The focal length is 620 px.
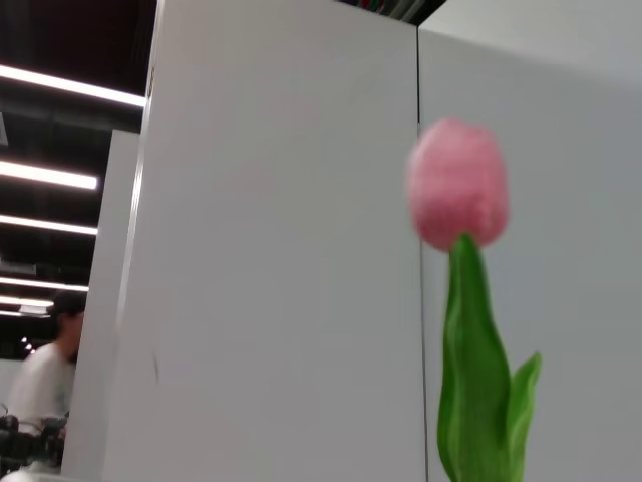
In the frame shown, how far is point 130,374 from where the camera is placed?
66.2 cm

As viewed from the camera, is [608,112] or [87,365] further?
[87,365]

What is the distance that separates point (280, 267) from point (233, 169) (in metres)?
0.134

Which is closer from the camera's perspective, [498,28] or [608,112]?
[608,112]

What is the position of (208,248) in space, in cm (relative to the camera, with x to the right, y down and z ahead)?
(-11.3, 1.5, 72.9)

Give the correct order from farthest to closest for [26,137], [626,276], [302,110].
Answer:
[26,137]
[302,110]
[626,276]

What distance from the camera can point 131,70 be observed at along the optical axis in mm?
4628

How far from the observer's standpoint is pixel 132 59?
453.3 centimetres

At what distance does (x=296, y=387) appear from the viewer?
74.7 centimetres

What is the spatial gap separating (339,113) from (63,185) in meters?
4.904

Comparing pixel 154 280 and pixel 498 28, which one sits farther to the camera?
pixel 498 28

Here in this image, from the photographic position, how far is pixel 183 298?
27.73 inches

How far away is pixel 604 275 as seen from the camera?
672mm

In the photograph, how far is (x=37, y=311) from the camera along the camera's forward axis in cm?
563.5

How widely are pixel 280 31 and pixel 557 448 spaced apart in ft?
1.989

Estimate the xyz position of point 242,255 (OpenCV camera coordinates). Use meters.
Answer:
(-0.075, 0.024, 0.747)

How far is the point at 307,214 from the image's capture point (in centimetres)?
79.8

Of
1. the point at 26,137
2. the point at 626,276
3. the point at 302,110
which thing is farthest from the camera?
the point at 26,137

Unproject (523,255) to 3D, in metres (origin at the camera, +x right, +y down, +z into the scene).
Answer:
(0.264, 0.024, 0.759)

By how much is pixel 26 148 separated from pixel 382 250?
4780 millimetres

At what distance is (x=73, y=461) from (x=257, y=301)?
1.481ft

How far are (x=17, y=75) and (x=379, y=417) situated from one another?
4.244m

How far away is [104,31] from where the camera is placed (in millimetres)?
4297
